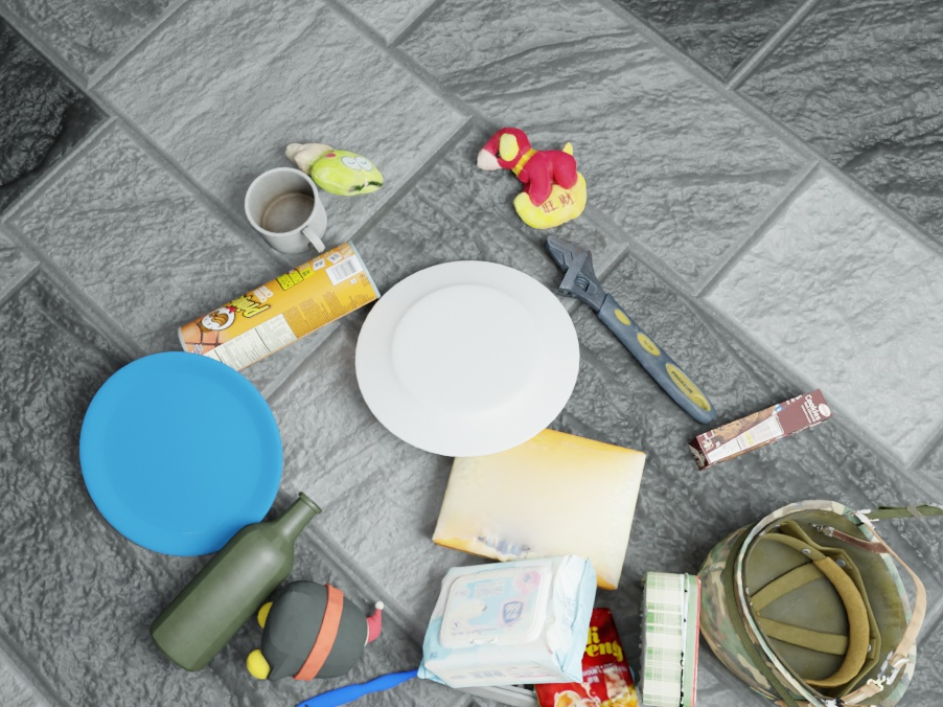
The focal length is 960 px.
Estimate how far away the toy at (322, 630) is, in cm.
97.8
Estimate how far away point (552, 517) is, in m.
0.964
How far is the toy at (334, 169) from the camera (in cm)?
112.3
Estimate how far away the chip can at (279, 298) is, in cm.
107.8
